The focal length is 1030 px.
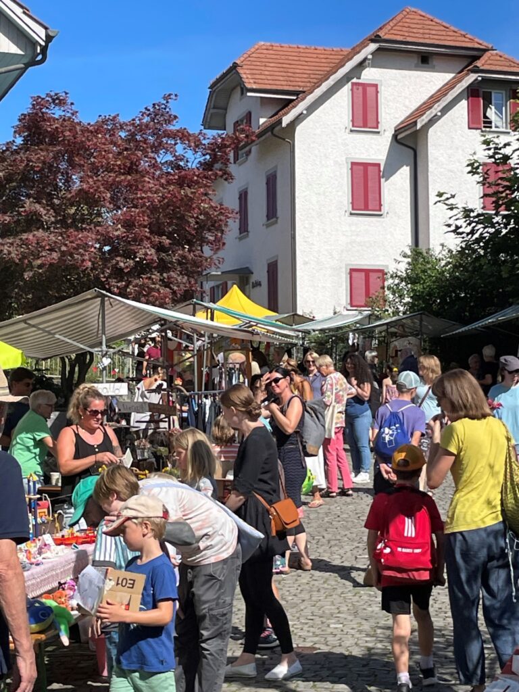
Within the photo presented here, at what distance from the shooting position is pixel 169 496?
196 inches

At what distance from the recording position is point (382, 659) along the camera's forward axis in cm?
651

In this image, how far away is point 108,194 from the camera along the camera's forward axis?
72.3 ft

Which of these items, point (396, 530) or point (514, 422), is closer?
point (396, 530)

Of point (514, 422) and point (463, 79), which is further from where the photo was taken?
point (463, 79)

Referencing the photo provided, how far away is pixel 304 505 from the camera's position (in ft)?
44.1

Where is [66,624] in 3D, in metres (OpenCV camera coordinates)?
(-1.08, 1.56, 5.77)

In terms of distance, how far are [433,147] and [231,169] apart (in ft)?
31.6

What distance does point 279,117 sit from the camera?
3312cm

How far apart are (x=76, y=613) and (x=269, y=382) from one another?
4.24m

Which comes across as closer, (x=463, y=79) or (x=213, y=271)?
(x=463, y=79)

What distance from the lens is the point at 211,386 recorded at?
19672mm

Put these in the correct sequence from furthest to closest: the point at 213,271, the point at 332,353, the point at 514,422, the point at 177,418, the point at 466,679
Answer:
the point at 213,271 > the point at 332,353 > the point at 177,418 > the point at 514,422 > the point at 466,679

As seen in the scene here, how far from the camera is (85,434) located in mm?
8023

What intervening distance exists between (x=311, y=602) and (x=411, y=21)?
1185 inches

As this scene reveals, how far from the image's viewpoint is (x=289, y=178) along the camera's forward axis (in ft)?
110

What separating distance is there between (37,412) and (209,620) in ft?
13.4

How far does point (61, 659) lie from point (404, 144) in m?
29.0

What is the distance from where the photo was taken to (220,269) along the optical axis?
40.1 metres

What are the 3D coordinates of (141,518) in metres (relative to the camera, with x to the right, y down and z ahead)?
(-0.50, 0.74, 4.40)

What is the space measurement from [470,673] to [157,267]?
59.0ft

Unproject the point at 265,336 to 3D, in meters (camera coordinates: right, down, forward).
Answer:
(0.11, -0.16, 17.53)

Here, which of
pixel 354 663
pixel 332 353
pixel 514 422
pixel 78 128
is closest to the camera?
pixel 354 663
